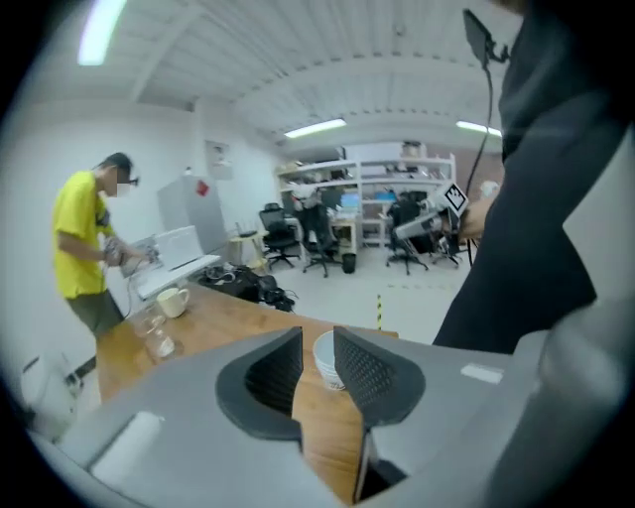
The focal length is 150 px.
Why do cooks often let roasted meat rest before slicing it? Resting helps the meat hold on to its juices, so less runs out when it is cut.
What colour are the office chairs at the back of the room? The office chairs are black.
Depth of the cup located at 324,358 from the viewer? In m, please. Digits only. 0.24
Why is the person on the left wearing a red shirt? The shirt on the person on the left is actually bright yellow, not red.
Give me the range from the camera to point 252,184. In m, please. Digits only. 2.57
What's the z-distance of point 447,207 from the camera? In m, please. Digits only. 0.25
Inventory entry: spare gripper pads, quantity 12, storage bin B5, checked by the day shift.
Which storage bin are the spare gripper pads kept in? The spare gripper pads are kept in bin B5.
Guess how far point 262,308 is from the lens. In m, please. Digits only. 0.49
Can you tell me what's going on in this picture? A fisheye view from behind a pair of dark gripper jaws shows a wooden table with cups on it in a workshop-like office, with one person standing at a laptop and another close by on the right.
